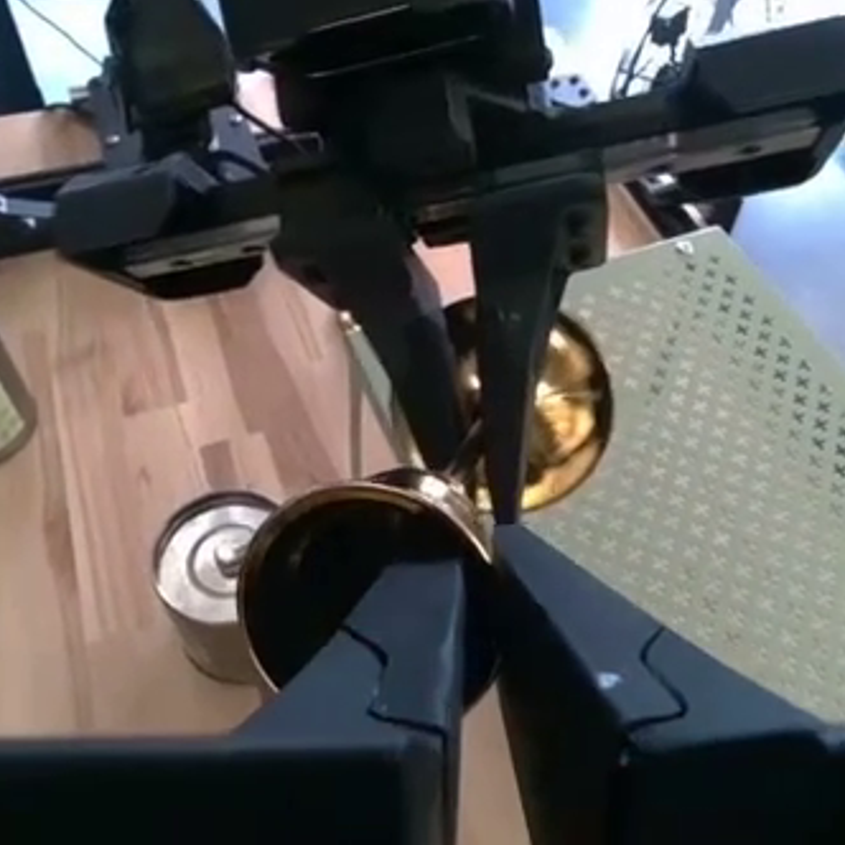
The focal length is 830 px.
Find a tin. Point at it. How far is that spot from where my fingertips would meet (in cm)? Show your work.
Where the fingertips would meet: pixel (488, 551), depth ≈ 10.9 cm
Tin: pixel (207, 530), depth ≈ 42.1 cm
Ahead = object depth - fingertip depth = 42.1 - 10.9 = 31.2 cm
Right of the fingertips ≈ -11.3 cm
Down from the fingertips ≈ 4.3 cm
Straight-line distance = sqrt(ahead^2 + right^2 + down^2) = sqrt(31.2^2 + (-11.3)^2 + 4.3^2) = 33.5 cm
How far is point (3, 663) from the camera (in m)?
0.462
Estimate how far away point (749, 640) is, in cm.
32.8
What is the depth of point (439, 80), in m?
0.178
